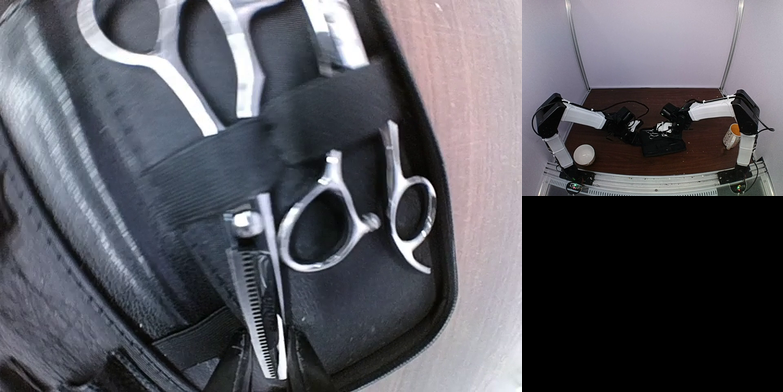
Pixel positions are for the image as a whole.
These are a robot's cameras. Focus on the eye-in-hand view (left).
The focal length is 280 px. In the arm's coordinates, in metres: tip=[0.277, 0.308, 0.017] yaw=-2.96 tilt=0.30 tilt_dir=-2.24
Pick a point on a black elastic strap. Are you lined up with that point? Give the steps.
Black elastic strap: pixel (245, 163)
Going straight down, the gripper lands at: (269, 342)
Gap right in the image ≈ -0.007 m
Gap up in the image ≈ 0.065 m
Image right, in the arm's axes = (cos(yaw), sin(yaw)) = (cos(-2.96), sin(-2.96)) = (-0.984, -0.181)
Image up, in the arm's axes = (-sin(yaw), cos(yaw)) = (0.181, -0.984)
Move = gap right * image right + gap up * image up = -0.007 * (-0.984, -0.181) + 0.065 * (0.181, -0.984) = (0.019, -0.063) m
New position = tip + move = (0.277, 0.308) + (0.019, -0.063) = (0.296, 0.245) m
Distance to move = sqrt(0.019^2 + (-0.063)^2) = 0.066 m
Lined up (within 0.02 m)? 0.066 >= 0.02, so no
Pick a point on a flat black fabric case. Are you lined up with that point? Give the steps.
Flat black fabric case: pixel (350, 328)
Going straight down, the gripper lands at: (269, 342)
Gap right in the image ≈ 0.034 m
Gap up in the image ≈ -0.002 m
Image right, in the arm's axes = (cos(yaw), sin(yaw)) = (cos(-2.96), sin(-2.96)) = (-0.984, -0.181)
Image up, in the arm's axes = (-sin(yaw), cos(yaw)) = (0.181, -0.984)
Move = gap right * image right + gap up * image up = 0.034 * (-0.984, -0.181) + (-0.002) * (0.181, -0.984) = (-0.034, -0.004) m
New position = tip + move = (0.277, 0.308) + (-0.034, -0.004) = (0.243, 0.304) m
Distance to move = sqrt((-0.034)^2 + (-0.004)^2) = 0.034 m
Lined up (within 0.02 m)? 0.034 >= 0.02, so no
